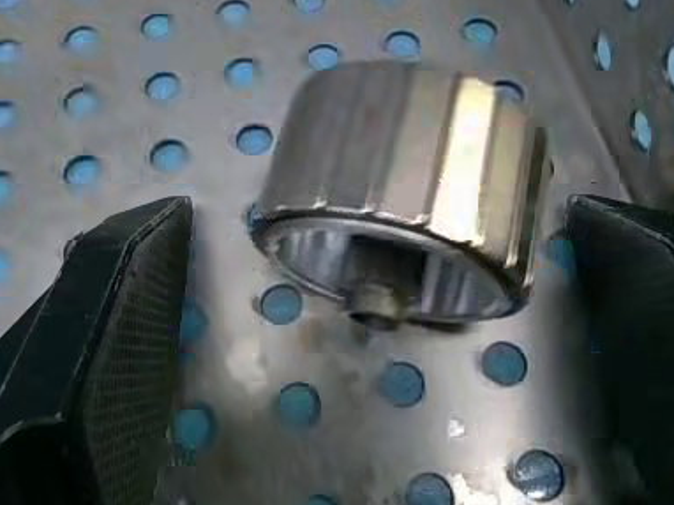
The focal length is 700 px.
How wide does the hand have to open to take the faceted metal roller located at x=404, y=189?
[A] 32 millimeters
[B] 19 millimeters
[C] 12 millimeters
A
